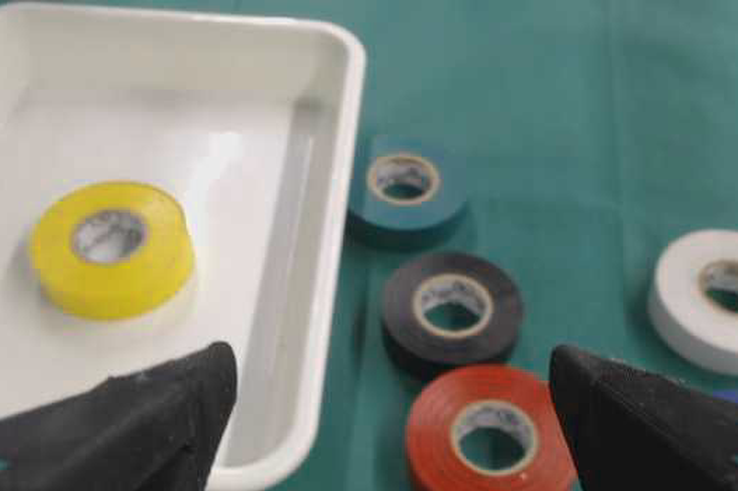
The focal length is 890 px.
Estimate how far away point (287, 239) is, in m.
0.46
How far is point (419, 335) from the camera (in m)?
0.40
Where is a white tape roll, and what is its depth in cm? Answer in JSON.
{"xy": [730, 301], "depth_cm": 44.3}
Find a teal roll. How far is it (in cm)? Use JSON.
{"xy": [409, 189], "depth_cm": 48.2}
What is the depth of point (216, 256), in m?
0.45
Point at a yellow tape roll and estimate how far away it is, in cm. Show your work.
Location: (111, 252)
Opposite edges: (36, 269), (187, 232)
Size in pixels = √((187 − 36)² + (269 − 232)²) = 155 px
True size ≈ 7.1 cm
Distance from the camera = focal length × true size ÷ size in pixels = 890 × 7.1 ÷ 155 = 40.8 cm
